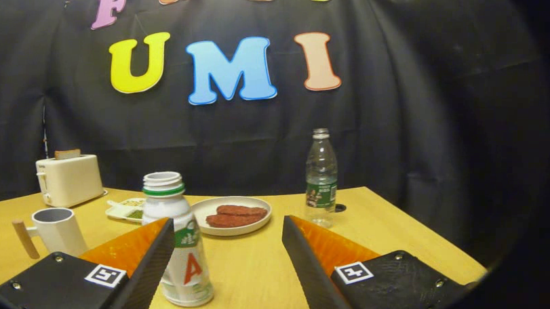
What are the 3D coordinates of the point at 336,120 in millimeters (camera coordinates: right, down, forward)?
(243, -142, 832)

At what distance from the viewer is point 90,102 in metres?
0.675

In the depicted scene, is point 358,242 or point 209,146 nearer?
point 358,242

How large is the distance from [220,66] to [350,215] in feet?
2.314

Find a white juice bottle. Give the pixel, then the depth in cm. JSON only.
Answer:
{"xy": [180, 250], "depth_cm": 16.9}

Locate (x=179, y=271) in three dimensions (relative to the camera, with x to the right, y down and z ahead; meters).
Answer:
(-0.082, 0.131, 0.170)

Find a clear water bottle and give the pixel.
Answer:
(321, 175)

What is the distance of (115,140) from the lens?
71.8 cm

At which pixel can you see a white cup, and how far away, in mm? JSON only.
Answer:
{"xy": [58, 230], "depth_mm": 177}

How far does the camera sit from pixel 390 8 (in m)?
0.699

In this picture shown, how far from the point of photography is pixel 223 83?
2.475 ft

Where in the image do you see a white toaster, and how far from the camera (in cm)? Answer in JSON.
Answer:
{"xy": [70, 179], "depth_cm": 42.9}

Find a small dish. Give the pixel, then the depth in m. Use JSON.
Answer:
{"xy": [127, 209], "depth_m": 0.442}

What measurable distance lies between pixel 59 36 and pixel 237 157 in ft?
4.017

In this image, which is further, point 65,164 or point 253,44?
point 253,44

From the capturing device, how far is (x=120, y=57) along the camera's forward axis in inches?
26.61

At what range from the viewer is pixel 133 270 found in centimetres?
7.1

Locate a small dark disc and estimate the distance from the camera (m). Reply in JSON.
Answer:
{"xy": [340, 208], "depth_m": 0.523}

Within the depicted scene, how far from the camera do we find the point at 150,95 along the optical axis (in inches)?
28.36

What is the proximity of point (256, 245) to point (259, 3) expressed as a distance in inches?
38.83

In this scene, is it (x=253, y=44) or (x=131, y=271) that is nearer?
(x=131, y=271)

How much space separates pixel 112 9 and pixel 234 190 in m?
1.143

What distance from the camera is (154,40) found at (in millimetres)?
692
